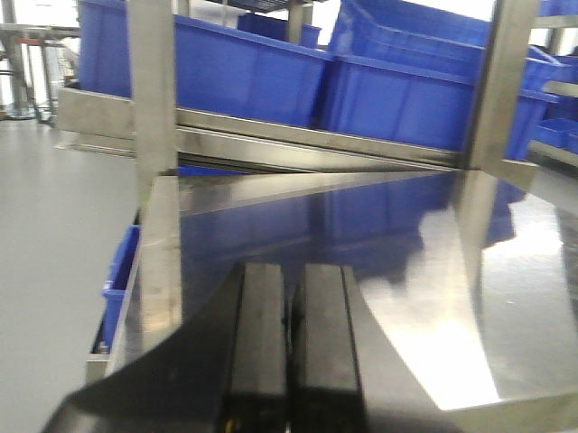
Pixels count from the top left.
The spot at pixel [567, 389]: more than 9 inches from the lens or not? Return a boolean.
Answer:
true
The spot at pixel [247, 268]: more than 8 inches from the lens or not? Return a boolean.
Answer:
false
The spot at pixel [324, 102]: more than 16 inches from the lens or not? Return a boolean.
Answer:
true
The spot at pixel [466, 358]: more than 30 inches from the lens or not? Return a boolean.
Answer:
false
The spot at pixel [281, 345]: more than 2 inches from the lens or not? Return a boolean.
Answer:
true
